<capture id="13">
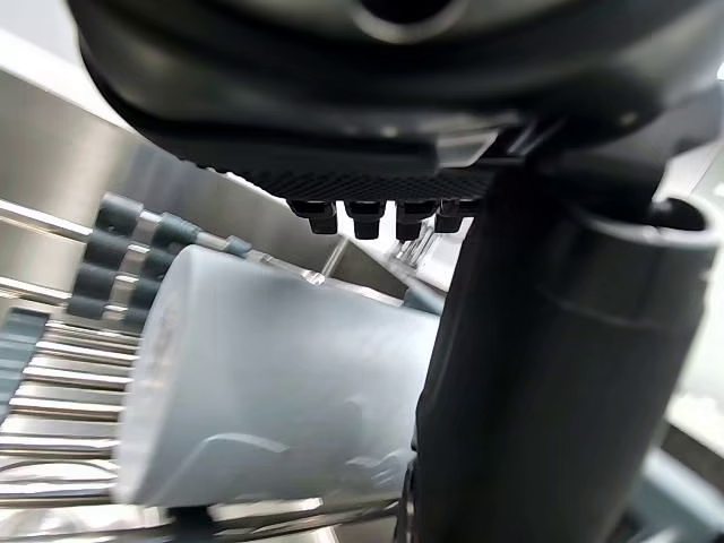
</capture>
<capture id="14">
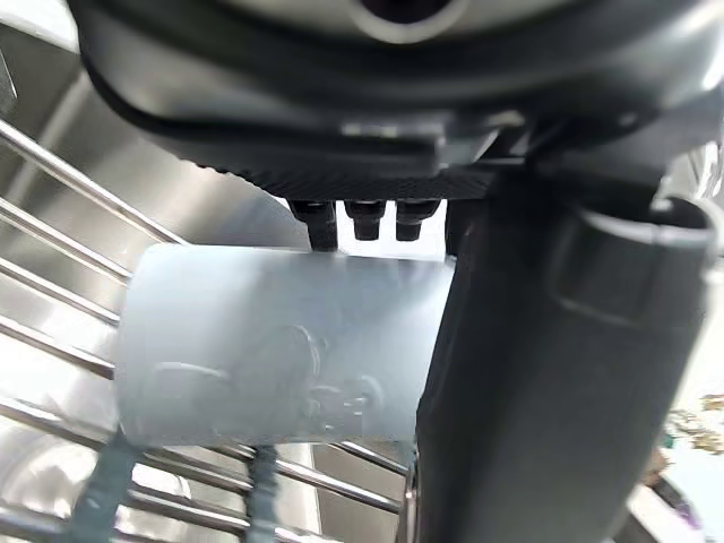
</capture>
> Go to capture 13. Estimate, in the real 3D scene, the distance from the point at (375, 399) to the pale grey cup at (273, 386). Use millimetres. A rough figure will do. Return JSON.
{"answer_mm": 41}
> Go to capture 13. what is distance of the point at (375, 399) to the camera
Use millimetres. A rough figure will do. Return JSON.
{"answer_mm": 135}
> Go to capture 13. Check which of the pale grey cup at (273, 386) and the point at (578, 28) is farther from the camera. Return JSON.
{"answer": "pale grey cup at (273, 386)"}
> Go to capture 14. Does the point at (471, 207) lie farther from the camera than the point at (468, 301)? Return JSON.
{"answer": true}
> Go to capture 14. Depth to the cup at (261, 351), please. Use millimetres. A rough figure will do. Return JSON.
{"answer_mm": 117}
